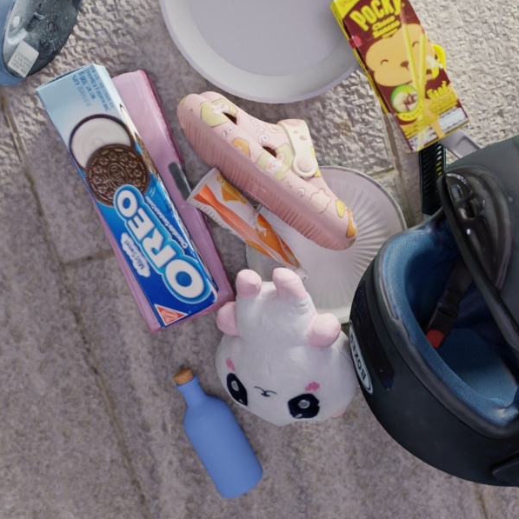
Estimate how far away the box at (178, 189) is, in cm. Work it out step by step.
Edges: (113, 78), (204, 316)
Real size ≈ 23.5 cm
Apparent size = √((204 - 113)² + (316 - 78)²) = 255 px
Focal length ≈ 800 px
Distance = focal length × real size / apparent size = 800 × 23.5 / 255 = 73.7 cm
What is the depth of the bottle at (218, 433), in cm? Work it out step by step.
Edges: (180, 369), (248, 492)
Real size ≈ 13.5 cm
Apparent size = √((248 - 180)² + (492 - 369)²) = 141 px
Distance = focal length × real size / apparent size = 800 × 13.5 / 141 = 76.6 cm
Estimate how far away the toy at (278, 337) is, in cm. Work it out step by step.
Edges: (285, 267), (285, 425)
Real size ≈ 14.2 cm
Apparent size = 425 - 267 = 158 px
Distance = focal length × real size / apparent size = 800 × 14.2 / 158 = 71.9 cm
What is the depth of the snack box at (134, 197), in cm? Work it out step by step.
Edges: (82, 66), (202, 314)
Real size ≈ 23.7 cm
Apparent size = √((202 - 82)² + (314 - 66)²) = 276 px
Distance = focal length × real size / apparent size = 800 × 23.7 / 276 = 68.7 cm
